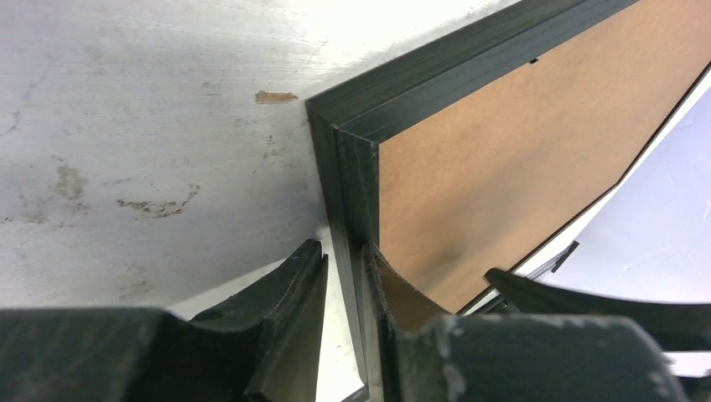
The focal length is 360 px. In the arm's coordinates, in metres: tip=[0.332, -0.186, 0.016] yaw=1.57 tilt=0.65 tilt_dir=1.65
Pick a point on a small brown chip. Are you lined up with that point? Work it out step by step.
Small brown chip: at (274, 97)
Going straight down, the gripper lands at: (341, 246)
Offset right in the picture ≈ -0.014 m
Offset up in the picture ≈ 0.071 m
Picture right, in the arm's axes = (cos(yaw), sin(yaw)) = (cos(1.57), sin(1.57)) = (0.001, 1.000)
Picture up, in the arm's axes = (-sin(yaw), cos(yaw)) = (-1.000, 0.001)
Move = offset right * picture right + offset up * picture up = -0.014 * (0.001, 1.000) + 0.071 * (-1.000, 0.001) = (-0.071, -0.014) m
Goal = tip + move = (0.332, -0.186) + (-0.071, -0.014) = (0.261, -0.200) m
Distance to move = sqrt((-0.071)^2 + (-0.014)^2) = 0.072 m
Lined up (within 0.02 m)? 0.072 >= 0.02, so no
